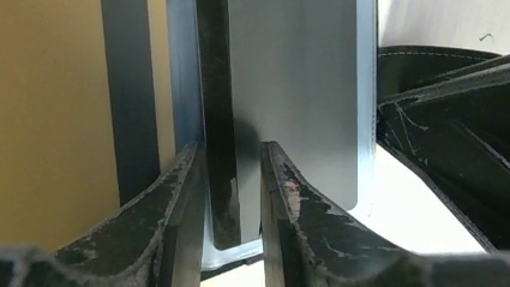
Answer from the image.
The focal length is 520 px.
Question: Which arrow key, left or right, moves a cursor on this image from the grey card located at 291,75 toward the gold card located at 40,105?
Answer: left

Question: To hold on to the gold card located at 40,105 for as long as possible while panning, which way should the camera go, left or right?
Answer: left

